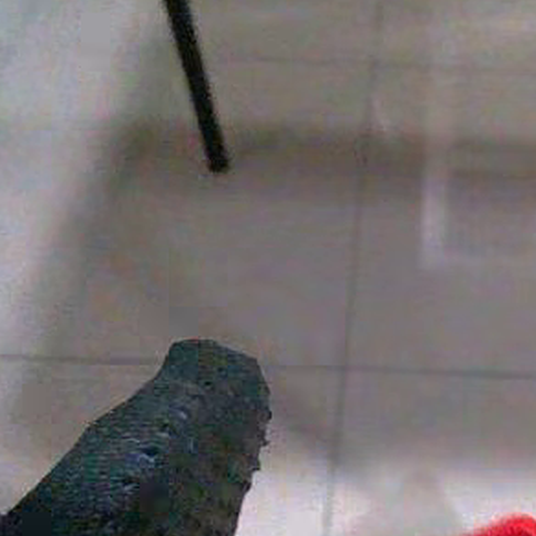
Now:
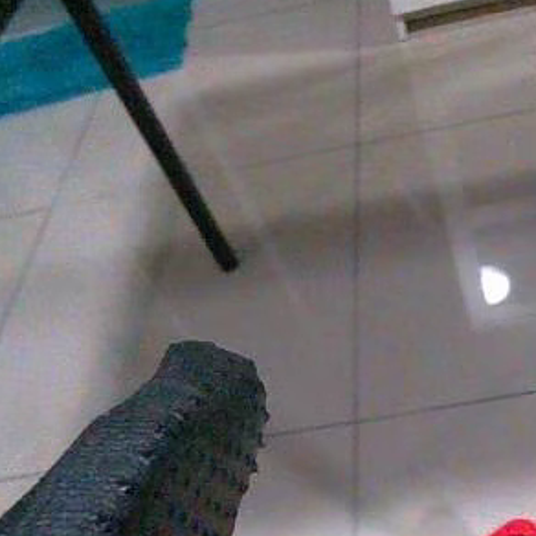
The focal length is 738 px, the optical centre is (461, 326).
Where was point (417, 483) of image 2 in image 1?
[399, 446]
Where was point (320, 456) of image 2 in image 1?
[299, 398]
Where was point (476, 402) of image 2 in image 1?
[468, 374]
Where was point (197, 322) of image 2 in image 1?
[175, 223]
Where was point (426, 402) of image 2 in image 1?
[417, 364]
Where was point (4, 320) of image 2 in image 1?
out of view
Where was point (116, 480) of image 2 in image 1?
on the gripper
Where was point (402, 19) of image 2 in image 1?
out of view
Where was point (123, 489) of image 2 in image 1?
on the gripper
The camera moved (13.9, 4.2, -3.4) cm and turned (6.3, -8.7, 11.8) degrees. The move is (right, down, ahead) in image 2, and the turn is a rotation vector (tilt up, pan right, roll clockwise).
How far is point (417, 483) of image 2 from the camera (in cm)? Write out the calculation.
Same point in image 1: (399, 446)
Lens distortion: small
Corrected for the turn = (399, 446) rotated by (-6.3, 8.7, -11.8) degrees = (546, 530)
Shift in x = 546 − 417 = 129 px
Pixels from centre = 546 − 461 = 85 px
Depth = (focal length × move right − pixels from centre × move ahead) / shift = (738 × 13.9 − 85 × (-3.4)) / 129 = (10258.2 − (-289)) / 129 = 10547.2 / 129 = 81.8 cm
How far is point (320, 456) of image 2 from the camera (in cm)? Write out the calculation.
Same point in image 1: (299, 398)
Lens distortion: small
Corrected for the turn = (299, 398) rotated by (-6.3, 8.7, -11.8) degrees = (437, 499)
Shift in x = 437 − 320 = 117 px
Pixels from centre = 437 − 461 = -24 px
Depth = (focal length × move right − pixels from centre × move ahead) / shift = (738 × 13.9 − (-24) × (-3.4)) / 117 = (10258.2 − 81.6) / 117 = 10176.6 / 117 = 87.0 cm
